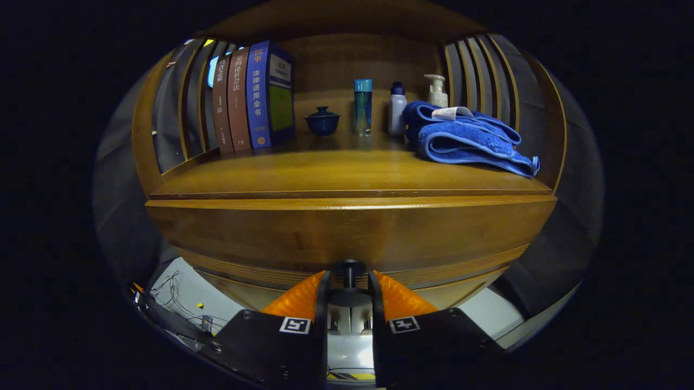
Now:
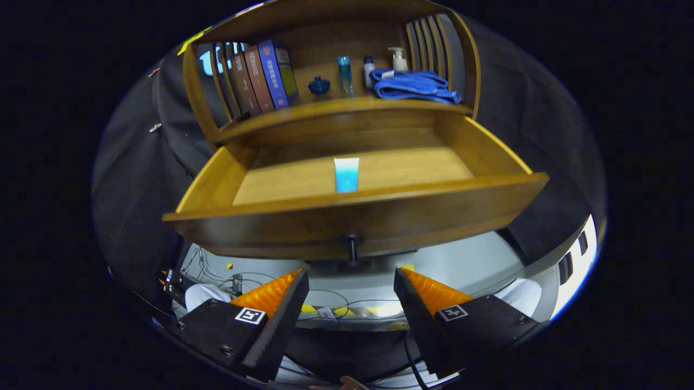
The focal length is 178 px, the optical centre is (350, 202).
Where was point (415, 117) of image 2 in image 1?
hidden
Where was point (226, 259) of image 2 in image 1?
[200, 293]
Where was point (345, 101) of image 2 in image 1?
[357, 156]
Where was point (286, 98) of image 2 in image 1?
[269, 136]
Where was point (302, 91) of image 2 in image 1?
[299, 127]
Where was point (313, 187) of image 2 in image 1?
hidden
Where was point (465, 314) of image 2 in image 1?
on the gripper
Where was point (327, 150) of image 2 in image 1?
hidden
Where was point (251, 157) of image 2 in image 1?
hidden
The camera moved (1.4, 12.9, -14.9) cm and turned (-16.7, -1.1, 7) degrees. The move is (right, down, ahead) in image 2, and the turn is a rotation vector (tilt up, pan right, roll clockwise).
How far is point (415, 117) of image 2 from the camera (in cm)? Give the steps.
In image 1: hidden, so can't triangulate
Depth ≈ 36.5 cm
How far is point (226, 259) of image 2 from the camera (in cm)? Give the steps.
In image 1: (200, 293)
Lens distortion: too large to triangulate
Depth ≈ 95.4 cm
